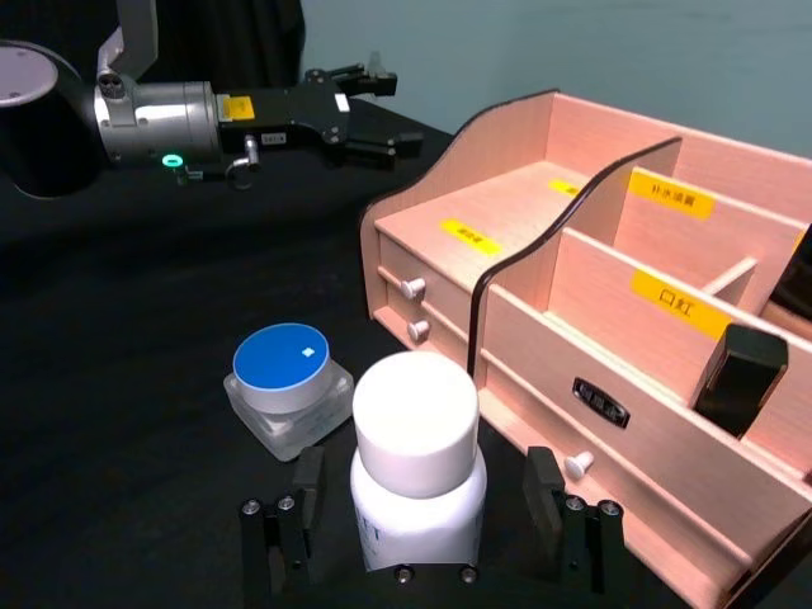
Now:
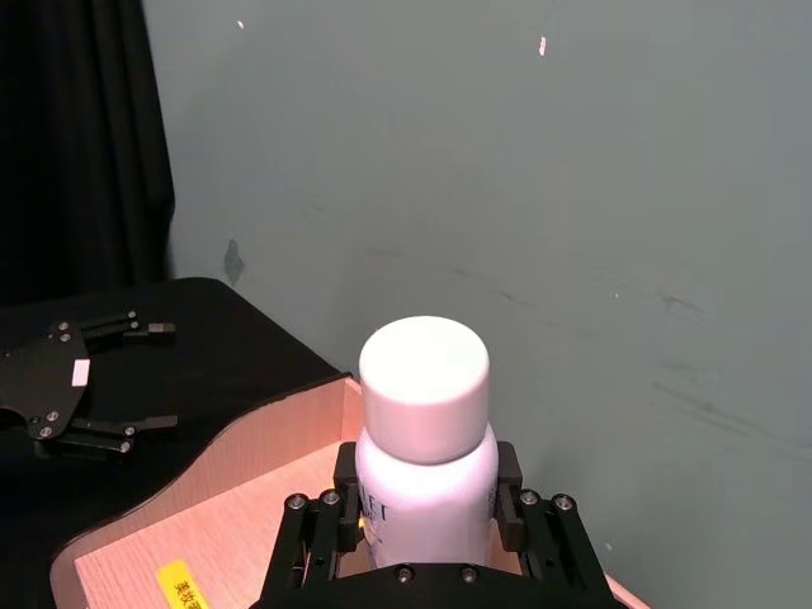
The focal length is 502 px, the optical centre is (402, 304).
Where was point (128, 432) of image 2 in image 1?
[390, 142]
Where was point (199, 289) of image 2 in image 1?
hidden
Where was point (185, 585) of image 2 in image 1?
[464, 230]
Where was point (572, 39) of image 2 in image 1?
out of view
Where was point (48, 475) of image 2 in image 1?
[289, 225]
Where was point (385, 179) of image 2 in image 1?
out of view
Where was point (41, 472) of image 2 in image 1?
[282, 223]
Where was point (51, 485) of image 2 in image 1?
[294, 230]
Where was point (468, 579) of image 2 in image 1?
on the gripper
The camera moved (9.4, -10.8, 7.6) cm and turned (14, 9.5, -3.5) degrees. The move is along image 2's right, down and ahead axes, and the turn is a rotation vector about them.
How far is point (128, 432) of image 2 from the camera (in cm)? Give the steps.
Same point in image 1: (390, 142)
Lens distortion: small
With the camera's turn undone = (390, 142) rotated by (-14, -9.5, 3.5) degrees = (314, 266)
Disparity in x = 314 − 128 = 186 px
Pixels from centre = 314 − 402 = -88 px
Depth = (focal length × move right − pixels from centre × move ahead) ÷ disparity = (502 × 9.4 − (-88) × 7.6) ÷ 186 = (4718.8 − (-668.8)) ÷ 186 = 5387.6 ÷ 186 = 29.0 cm
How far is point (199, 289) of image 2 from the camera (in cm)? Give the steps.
Same point in image 1: hidden, so can't triangulate
Estimated depth ≈ 74.2 cm
